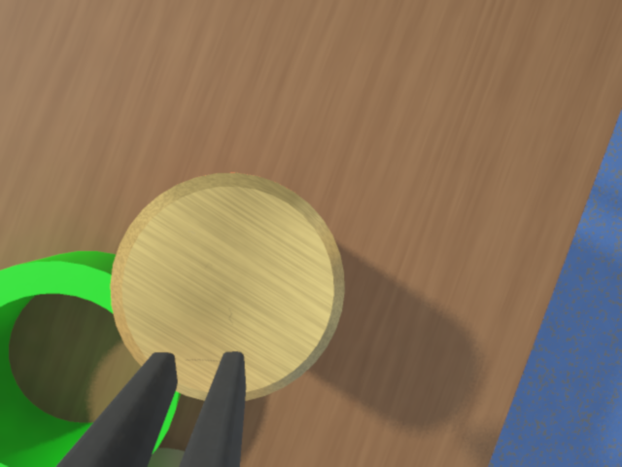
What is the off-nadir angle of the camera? ~9 degrees.
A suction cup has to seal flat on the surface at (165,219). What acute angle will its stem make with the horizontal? ~90 degrees.
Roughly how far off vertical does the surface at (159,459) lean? ~2 degrees.
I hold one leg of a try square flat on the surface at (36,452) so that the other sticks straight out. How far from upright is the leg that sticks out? ~90 degrees.
